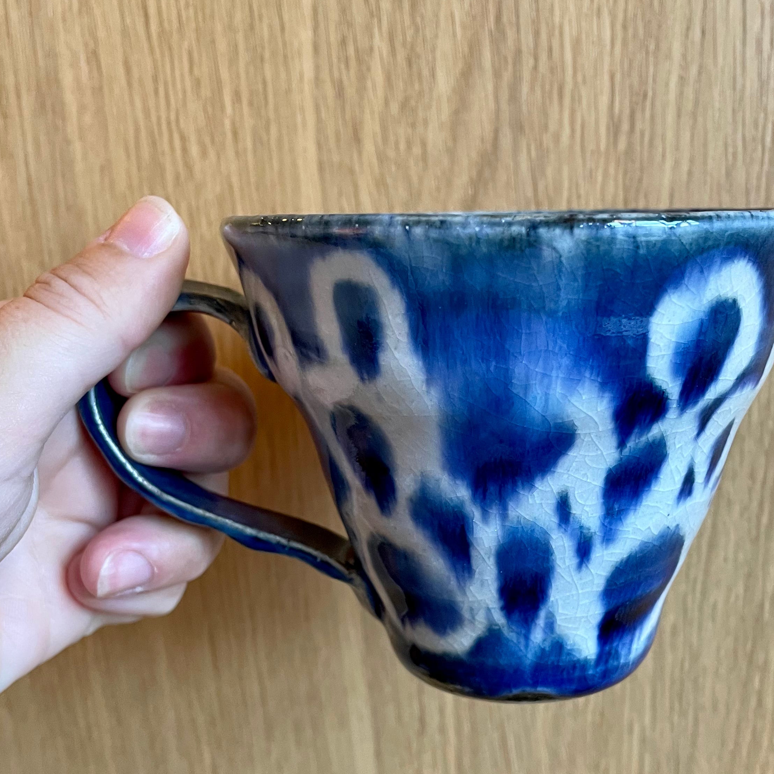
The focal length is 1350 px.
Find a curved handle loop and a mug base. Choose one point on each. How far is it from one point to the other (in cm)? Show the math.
Curved handle loop: pixel (205, 500), depth ≈ 25.8 cm
Mug base: pixel (506, 680), depth ≈ 23.7 cm
Offset in the image plane ≈ 6.5 cm
Depth offset = 25.8 - 23.7 = 2.1 cm
Distance = √(offset in the image plane² + depth offset²) = √(6.5² + 2.1²) = 6.8 cm
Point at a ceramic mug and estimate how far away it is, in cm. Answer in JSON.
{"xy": [502, 419], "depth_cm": 20.9}
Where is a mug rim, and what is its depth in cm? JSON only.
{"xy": [521, 220], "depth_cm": 19.4}
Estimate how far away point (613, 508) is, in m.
0.222
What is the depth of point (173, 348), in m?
0.278
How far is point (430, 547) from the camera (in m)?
0.228
